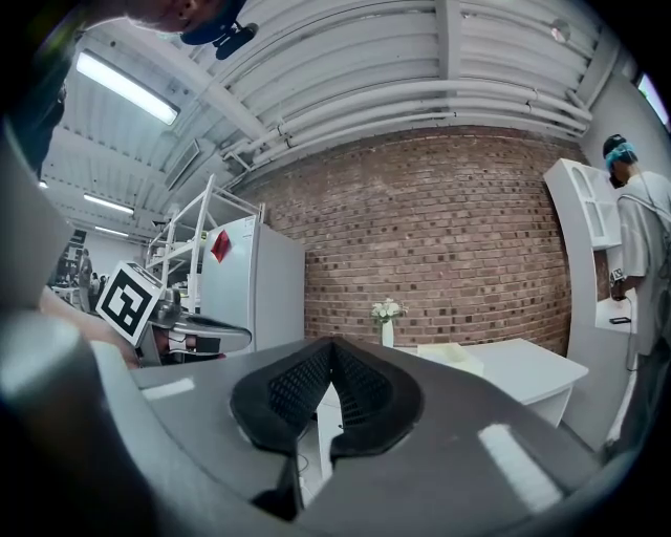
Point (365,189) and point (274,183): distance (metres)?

About 1.065 metres.

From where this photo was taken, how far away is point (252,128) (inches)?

Around 47.4 inches.

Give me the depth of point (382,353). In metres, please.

0.083 metres from the camera.

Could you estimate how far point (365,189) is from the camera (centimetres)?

About 119.7 centimetres.

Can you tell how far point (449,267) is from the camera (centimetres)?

About 90.8 centimetres from the camera.

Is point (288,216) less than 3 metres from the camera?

Yes

